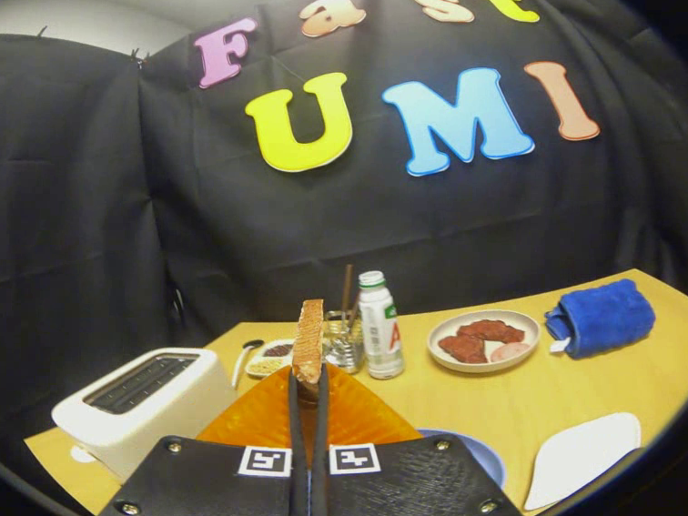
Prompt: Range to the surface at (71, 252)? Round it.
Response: 24 in

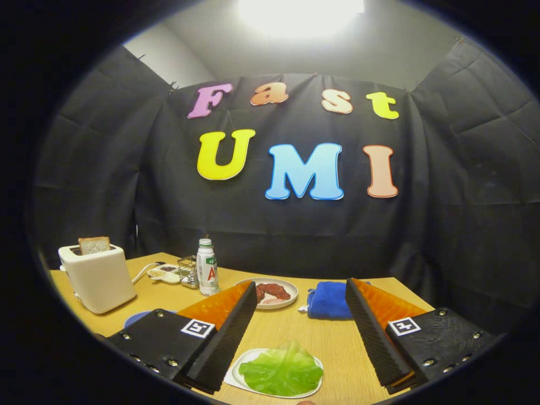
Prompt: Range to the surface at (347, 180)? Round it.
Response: 31 in

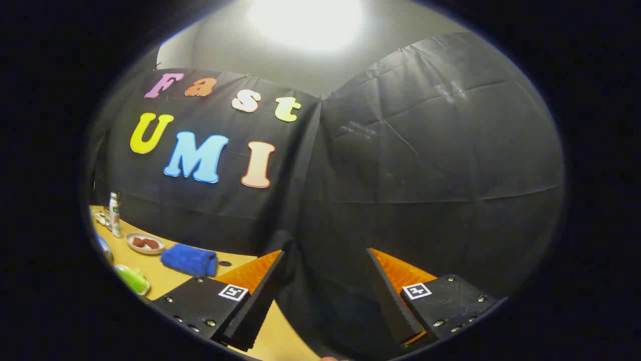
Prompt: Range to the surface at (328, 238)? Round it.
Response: 28 in

